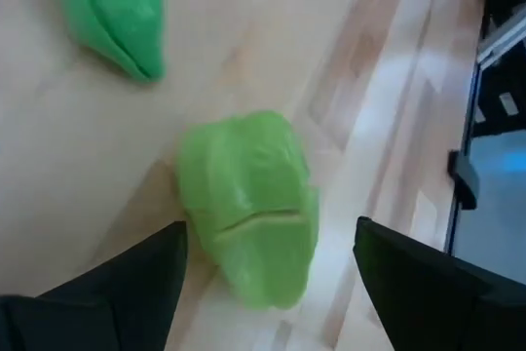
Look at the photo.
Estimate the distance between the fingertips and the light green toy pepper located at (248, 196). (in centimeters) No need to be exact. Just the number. 2
